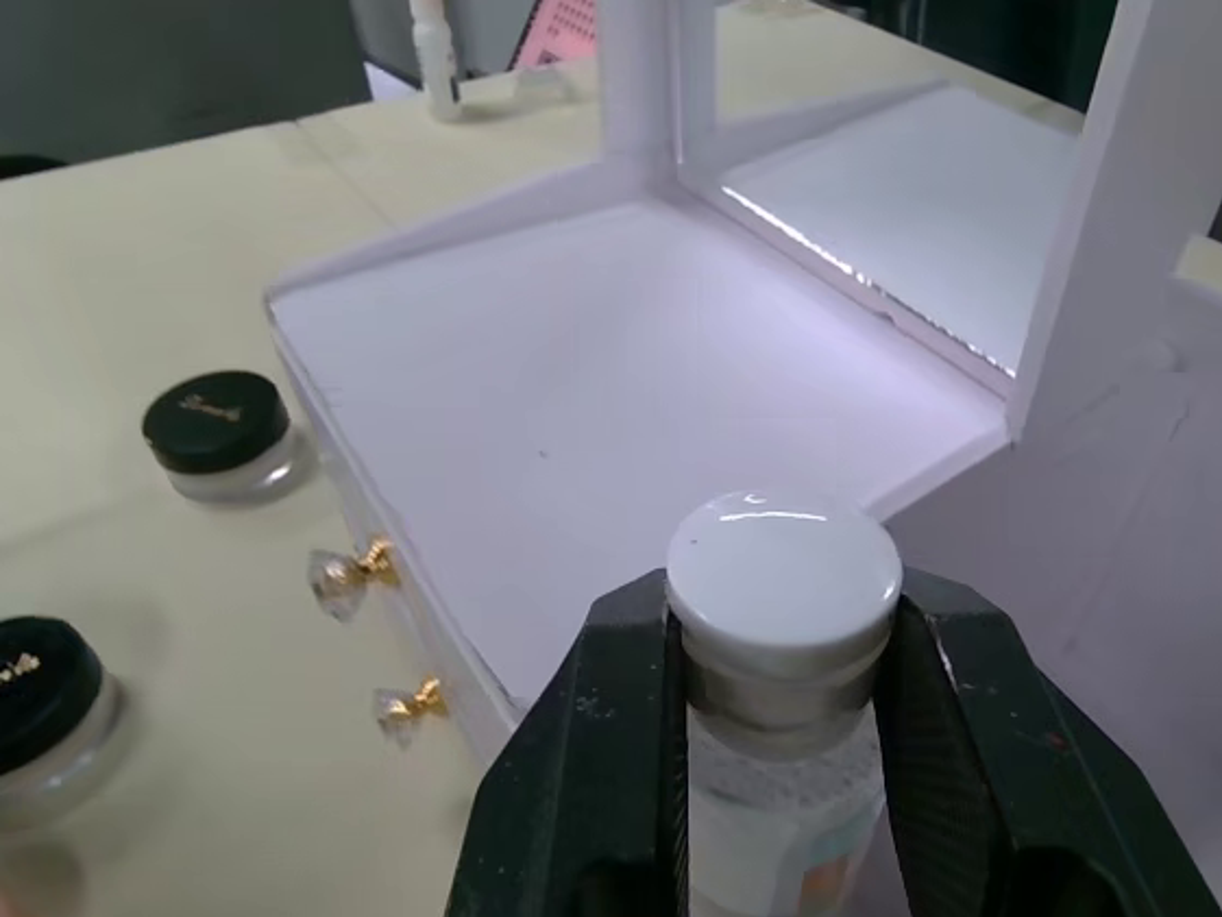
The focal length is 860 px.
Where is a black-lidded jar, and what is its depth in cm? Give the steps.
Pixel: (59, 702)
Endpoints: (62, 621), (62, 811)
Size in the image = 811 - 621 = 190 px
Physical size ~ 5.6 cm
Distance = focal length * physical size / size in the image = 860 * 5.6 / 190 = 25.3 cm
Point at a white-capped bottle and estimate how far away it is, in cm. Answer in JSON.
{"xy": [780, 578], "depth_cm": 8.3}
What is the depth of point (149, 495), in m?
0.342
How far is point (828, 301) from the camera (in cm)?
22.2
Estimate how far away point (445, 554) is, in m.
0.159
